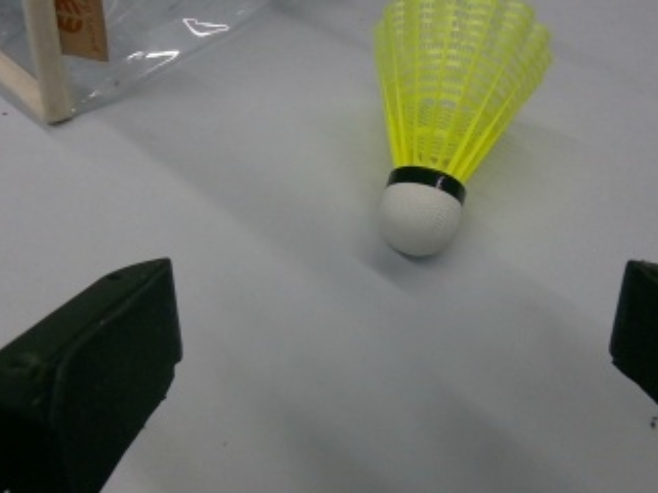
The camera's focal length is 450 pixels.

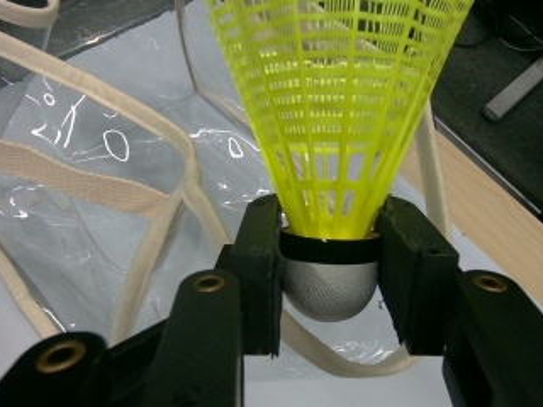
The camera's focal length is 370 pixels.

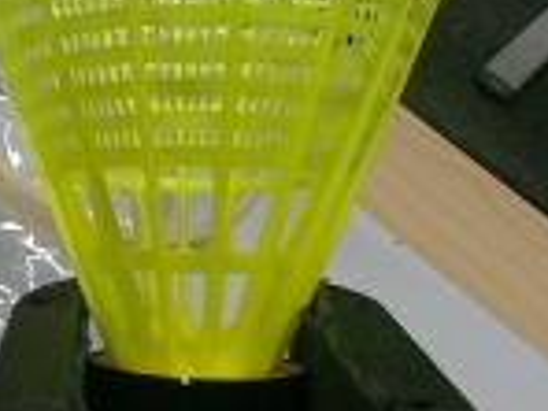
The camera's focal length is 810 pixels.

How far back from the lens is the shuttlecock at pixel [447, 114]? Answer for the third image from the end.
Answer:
13.9 cm.
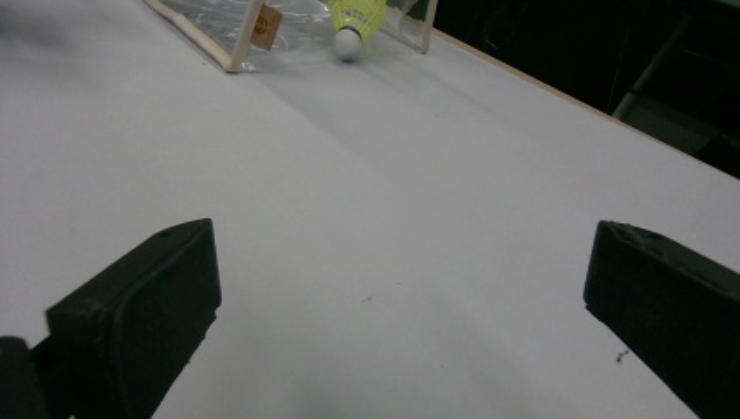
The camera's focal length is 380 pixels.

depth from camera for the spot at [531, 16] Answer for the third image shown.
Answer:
157.3 cm.
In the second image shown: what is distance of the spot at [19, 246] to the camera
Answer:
30.7 cm.
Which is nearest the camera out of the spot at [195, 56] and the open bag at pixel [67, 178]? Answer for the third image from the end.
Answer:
The open bag at pixel [67, 178].
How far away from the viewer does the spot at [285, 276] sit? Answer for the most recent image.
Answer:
17.3 cm.
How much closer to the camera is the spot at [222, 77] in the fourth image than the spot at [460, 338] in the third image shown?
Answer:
10.3 cm.
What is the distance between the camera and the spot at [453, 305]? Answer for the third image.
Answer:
41.6 cm.
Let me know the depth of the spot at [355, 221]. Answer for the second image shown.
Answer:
8.9 cm.
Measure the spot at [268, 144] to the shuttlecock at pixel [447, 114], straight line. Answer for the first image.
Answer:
7.8 cm.
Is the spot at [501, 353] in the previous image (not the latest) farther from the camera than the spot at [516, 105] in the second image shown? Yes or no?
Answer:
No.
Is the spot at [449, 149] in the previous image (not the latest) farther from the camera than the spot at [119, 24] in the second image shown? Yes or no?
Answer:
Yes.
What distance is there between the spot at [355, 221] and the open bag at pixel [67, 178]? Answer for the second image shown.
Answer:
15.6 cm.
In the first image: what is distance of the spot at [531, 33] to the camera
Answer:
13.9 cm.
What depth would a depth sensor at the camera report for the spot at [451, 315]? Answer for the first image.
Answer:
14.0 cm.
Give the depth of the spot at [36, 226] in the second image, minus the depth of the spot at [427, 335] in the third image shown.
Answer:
-8.9 cm.
